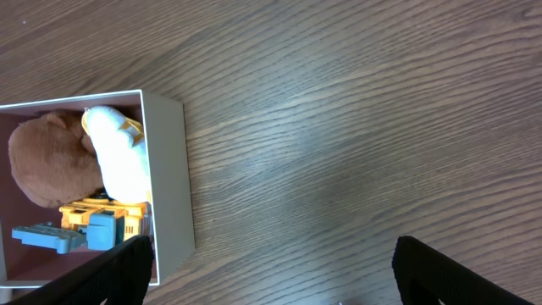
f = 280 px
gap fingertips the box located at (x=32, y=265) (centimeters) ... 37.4
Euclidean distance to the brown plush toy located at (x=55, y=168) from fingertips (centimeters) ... 30.6
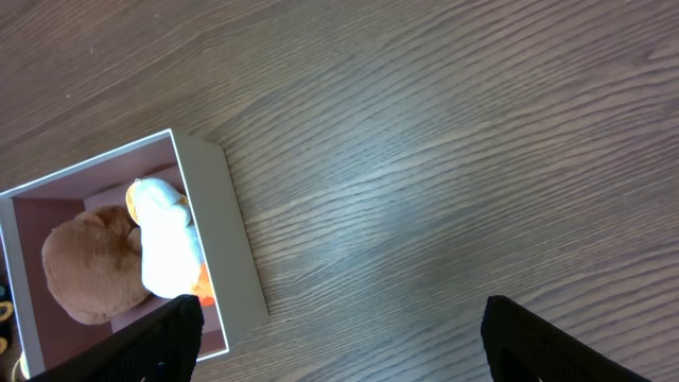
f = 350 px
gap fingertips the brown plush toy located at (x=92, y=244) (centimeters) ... 31.7
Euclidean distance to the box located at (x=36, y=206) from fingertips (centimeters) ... 40.0
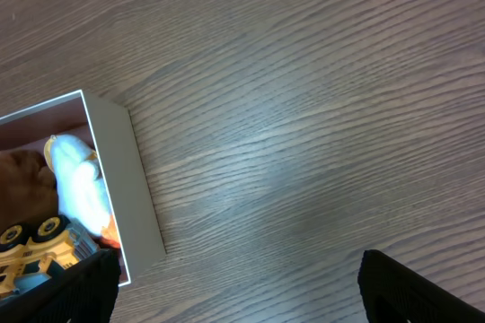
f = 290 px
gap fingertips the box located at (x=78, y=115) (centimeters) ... 32.0
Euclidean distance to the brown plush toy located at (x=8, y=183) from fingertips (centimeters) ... 31.9
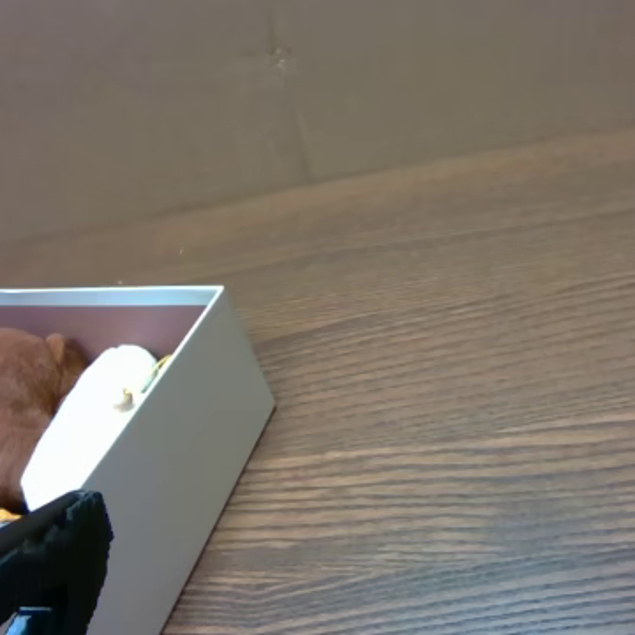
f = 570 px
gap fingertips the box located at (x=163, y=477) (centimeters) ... 19.0
